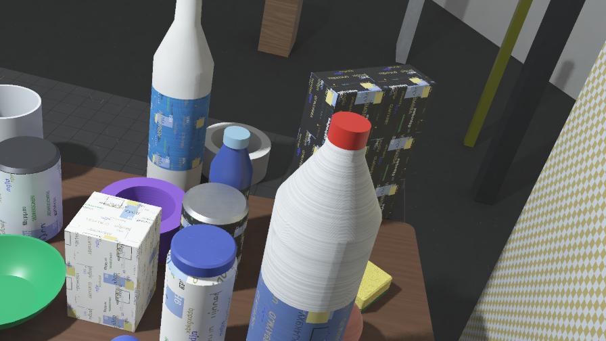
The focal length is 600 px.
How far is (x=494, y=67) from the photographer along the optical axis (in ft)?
7.632

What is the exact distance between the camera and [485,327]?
1.102m

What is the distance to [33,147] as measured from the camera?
2.243 feet

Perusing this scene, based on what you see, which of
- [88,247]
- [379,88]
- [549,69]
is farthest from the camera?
[549,69]

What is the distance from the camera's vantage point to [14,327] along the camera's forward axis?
2.008 ft

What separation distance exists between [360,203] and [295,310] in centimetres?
11.0

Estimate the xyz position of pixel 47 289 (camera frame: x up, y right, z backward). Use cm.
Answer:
(-12.7, -27.3, -64.4)

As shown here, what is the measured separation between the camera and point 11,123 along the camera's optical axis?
2.379ft

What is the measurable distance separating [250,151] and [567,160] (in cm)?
48.5

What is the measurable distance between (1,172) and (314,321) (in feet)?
1.260

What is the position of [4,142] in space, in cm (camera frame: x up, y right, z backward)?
(3.2, -33.7, -68.2)

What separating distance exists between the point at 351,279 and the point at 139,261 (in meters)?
0.221

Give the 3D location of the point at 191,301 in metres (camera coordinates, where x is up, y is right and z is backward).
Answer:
(-0.116, -0.099, -0.536)

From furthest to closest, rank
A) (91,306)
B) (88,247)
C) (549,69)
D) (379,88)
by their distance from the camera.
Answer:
(549,69), (379,88), (91,306), (88,247)

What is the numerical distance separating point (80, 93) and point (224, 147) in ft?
1.450

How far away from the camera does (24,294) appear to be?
0.644 meters

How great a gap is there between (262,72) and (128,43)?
620 mm

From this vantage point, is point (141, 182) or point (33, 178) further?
point (141, 182)

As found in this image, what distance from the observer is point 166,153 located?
2.637 feet

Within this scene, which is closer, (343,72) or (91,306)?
(91,306)

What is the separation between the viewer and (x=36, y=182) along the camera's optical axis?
662 millimetres

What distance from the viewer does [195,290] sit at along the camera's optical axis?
52.8cm
